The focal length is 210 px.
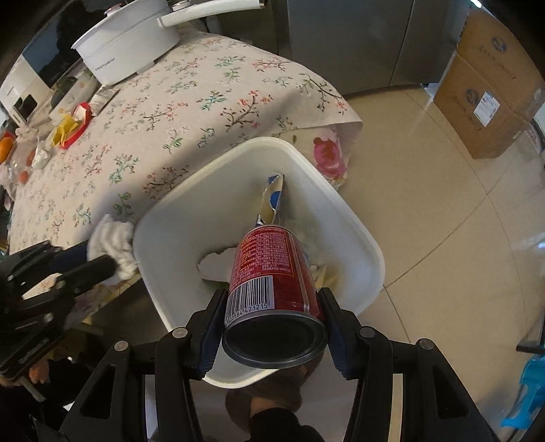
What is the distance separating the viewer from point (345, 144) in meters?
0.309

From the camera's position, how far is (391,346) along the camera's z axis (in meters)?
0.062

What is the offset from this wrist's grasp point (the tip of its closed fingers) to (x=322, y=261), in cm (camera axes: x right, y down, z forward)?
(7.4, -0.1, 18.6)

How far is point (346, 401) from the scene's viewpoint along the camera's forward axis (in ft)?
1.193

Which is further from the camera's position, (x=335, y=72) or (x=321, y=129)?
(x=335, y=72)

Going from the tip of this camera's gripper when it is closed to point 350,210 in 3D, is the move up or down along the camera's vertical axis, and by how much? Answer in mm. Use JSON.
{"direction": "up", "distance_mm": 64}

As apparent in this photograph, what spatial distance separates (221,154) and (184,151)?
4.9cm

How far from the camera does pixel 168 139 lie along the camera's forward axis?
18.2 cm

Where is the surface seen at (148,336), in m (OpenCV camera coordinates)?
(-0.328, 0.256, 0.432)

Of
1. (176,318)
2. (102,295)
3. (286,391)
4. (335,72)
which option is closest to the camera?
(176,318)

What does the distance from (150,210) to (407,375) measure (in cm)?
26.5

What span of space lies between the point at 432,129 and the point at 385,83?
0.239m

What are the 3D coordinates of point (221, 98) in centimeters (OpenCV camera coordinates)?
(-5.9, -15.8, 19.1)

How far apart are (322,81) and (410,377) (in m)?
0.286

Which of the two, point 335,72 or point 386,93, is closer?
point 335,72

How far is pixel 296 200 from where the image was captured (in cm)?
27.6

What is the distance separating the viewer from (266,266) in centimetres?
10.6

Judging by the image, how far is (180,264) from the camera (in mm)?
299

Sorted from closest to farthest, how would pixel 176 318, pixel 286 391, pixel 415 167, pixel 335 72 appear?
pixel 176 318
pixel 286 391
pixel 335 72
pixel 415 167

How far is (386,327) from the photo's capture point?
39.5 centimetres

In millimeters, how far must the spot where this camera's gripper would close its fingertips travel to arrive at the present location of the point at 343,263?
155

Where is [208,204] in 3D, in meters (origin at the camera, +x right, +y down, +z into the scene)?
(-0.088, -0.047, 0.270)

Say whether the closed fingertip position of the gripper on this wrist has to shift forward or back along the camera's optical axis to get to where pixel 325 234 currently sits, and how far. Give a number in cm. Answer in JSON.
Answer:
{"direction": "forward", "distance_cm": 13.0}

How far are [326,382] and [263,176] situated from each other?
43.8cm

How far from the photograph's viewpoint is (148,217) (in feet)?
0.703

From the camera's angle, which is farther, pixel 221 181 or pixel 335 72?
pixel 335 72

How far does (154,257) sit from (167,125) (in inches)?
6.28
